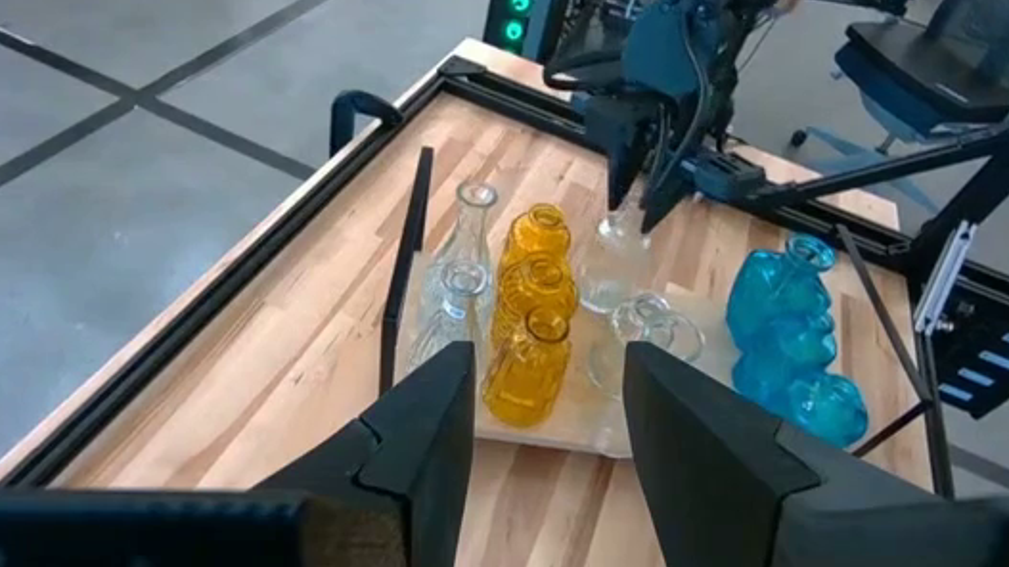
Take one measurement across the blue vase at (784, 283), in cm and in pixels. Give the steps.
Actual size ~ 11.6 cm
Edge pixels: (726, 312), (833, 260)
Size in the image = sqrt((833 - 726)**2 + (312 - 260)**2) = 119 px
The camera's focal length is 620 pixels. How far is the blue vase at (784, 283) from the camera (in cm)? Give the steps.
Depth = focal length * actual size / size in the image = 620 * 11.6 / 119 = 60.4 cm
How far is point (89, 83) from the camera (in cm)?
213.3
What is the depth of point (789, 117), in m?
2.92
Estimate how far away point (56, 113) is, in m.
2.00
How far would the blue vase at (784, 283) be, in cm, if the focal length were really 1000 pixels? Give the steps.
Depth = focal length * actual size / size in the image = 1000 * 11.6 / 119 = 97.5 cm
